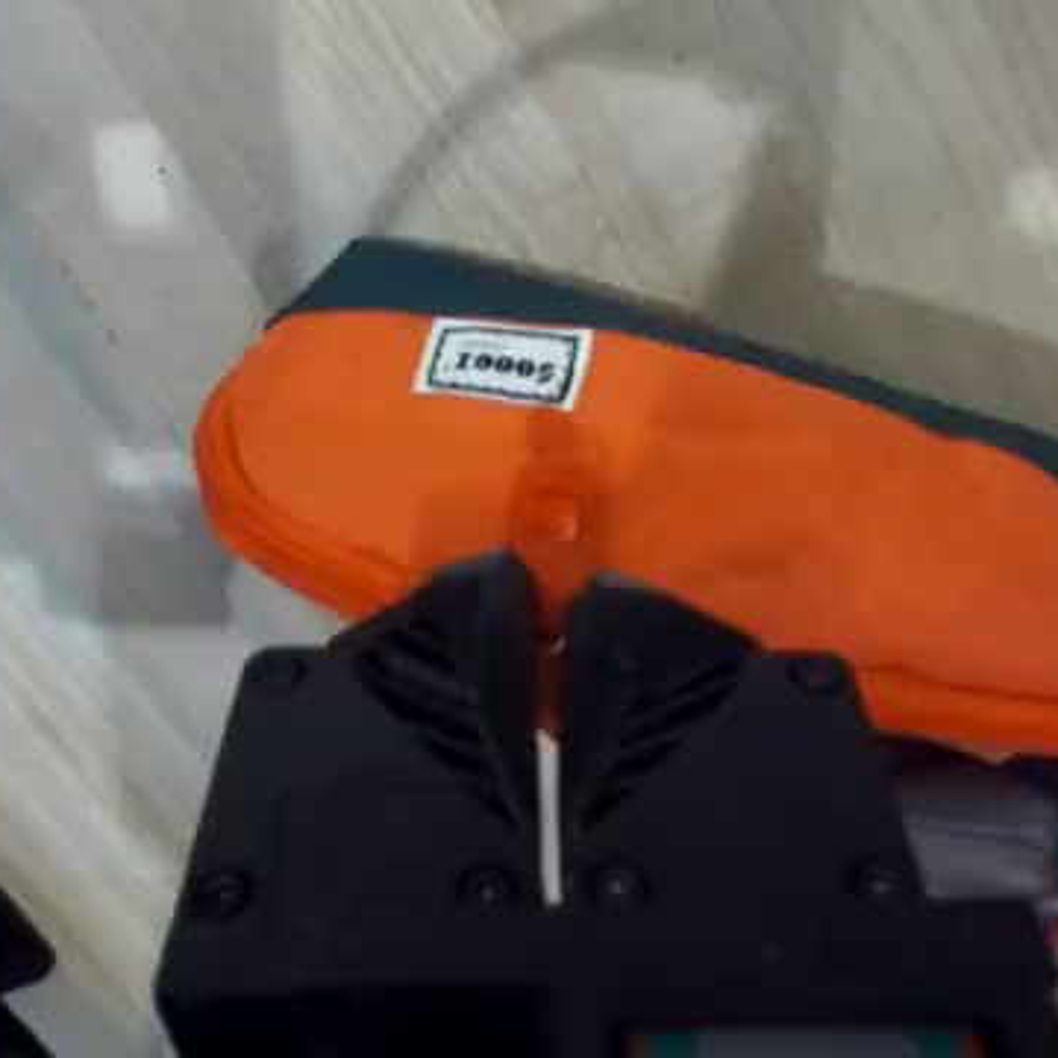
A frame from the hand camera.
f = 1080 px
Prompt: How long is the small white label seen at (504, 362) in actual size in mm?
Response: 35

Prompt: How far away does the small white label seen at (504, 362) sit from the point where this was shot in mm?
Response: 238

